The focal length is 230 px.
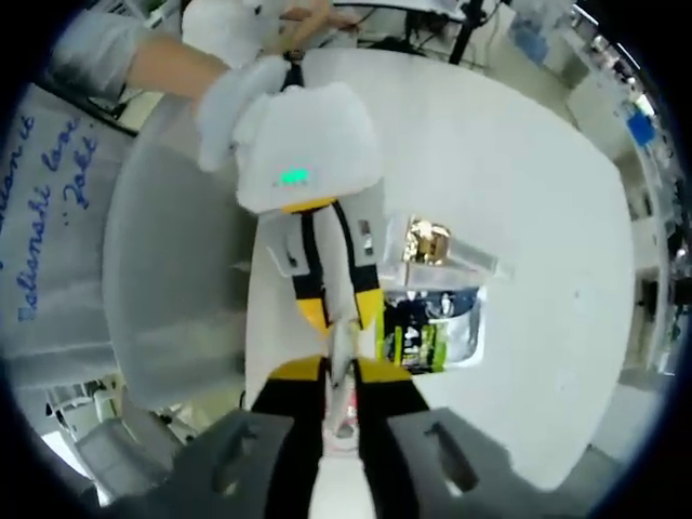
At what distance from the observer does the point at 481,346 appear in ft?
0.852

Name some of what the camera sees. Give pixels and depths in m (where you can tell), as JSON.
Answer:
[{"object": "sachet", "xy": [426, 334], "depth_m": 0.263}, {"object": "clear box", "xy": [455, 265]}]

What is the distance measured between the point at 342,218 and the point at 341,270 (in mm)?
134

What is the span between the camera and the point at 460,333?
0.261 metres

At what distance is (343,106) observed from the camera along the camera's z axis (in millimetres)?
75

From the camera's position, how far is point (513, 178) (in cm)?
28.6

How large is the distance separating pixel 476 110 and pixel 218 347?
0.582 meters

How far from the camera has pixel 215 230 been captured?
0.272 metres

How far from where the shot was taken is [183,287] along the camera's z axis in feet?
0.749

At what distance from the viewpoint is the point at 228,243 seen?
293mm

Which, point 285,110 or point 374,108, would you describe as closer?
point 285,110

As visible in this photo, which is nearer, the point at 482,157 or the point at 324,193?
the point at 324,193

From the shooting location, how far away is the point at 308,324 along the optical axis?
27.6 cm

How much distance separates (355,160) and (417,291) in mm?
227

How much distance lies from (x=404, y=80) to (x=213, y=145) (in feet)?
1.351

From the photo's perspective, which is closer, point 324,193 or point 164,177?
point 324,193

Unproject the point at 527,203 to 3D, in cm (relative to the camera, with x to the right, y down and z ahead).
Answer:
(31.5, -9.1, 28.0)

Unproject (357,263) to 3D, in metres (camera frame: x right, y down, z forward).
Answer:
(0.012, 0.004, 0.166)
